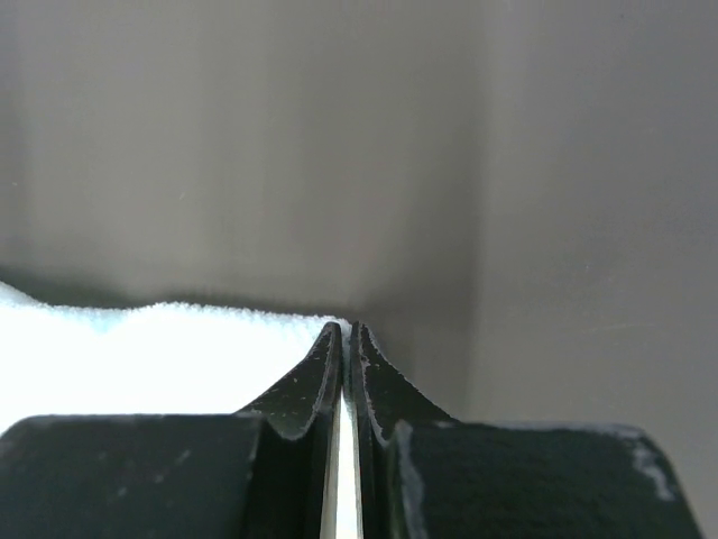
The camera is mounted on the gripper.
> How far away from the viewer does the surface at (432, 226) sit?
14.7 centimetres
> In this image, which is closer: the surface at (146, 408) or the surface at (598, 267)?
the surface at (598, 267)
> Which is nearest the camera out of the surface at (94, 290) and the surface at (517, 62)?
the surface at (517, 62)
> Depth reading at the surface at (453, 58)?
13.9 centimetres
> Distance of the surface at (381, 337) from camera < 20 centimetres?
yes
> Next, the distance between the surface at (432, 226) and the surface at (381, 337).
4.3 centimetres
